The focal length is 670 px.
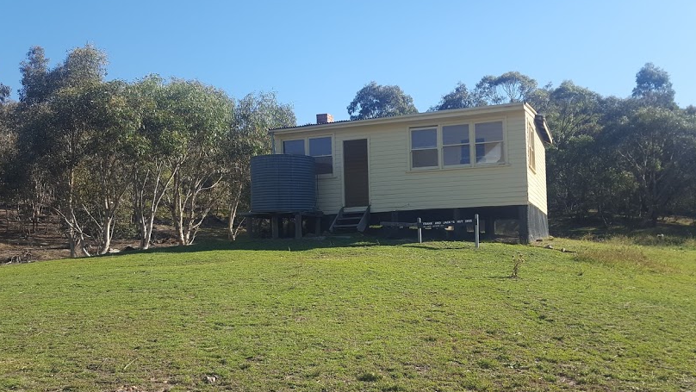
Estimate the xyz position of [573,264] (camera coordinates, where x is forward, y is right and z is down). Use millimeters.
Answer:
(14610, 4913, 1503)

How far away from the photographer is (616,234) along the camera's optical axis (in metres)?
32.3

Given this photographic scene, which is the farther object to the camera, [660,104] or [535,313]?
[660,104]

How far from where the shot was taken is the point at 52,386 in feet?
23.8

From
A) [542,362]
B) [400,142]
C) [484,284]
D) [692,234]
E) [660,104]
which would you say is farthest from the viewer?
[660,104]

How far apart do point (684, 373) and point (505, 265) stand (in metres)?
6.85

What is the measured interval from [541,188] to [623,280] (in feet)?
35.9

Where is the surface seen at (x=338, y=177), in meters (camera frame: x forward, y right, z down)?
(21.15, -0.31, -0.59)

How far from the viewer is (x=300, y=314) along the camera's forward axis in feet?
32.5

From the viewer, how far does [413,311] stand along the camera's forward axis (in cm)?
992

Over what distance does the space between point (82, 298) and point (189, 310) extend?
104 inches

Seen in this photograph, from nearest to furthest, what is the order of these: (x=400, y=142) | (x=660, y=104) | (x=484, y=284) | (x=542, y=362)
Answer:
(x=542, y=362), (x=484, y=284), (x=400, y=142), (x=660, y=104)

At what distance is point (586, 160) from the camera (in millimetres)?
40830

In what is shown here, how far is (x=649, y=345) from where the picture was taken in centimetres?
831

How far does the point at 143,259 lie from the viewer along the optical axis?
17.0 m

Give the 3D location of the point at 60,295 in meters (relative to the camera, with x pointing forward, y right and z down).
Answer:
(12.24, -5.15, 1.79)

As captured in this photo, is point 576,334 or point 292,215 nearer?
point 576,334

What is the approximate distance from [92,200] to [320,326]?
22.3m

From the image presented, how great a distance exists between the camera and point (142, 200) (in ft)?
83.8

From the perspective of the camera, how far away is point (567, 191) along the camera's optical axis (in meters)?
42.2

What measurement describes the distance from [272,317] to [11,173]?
20.1m

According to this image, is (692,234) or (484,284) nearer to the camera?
(484,284)

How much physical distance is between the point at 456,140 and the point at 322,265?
7.48 metres
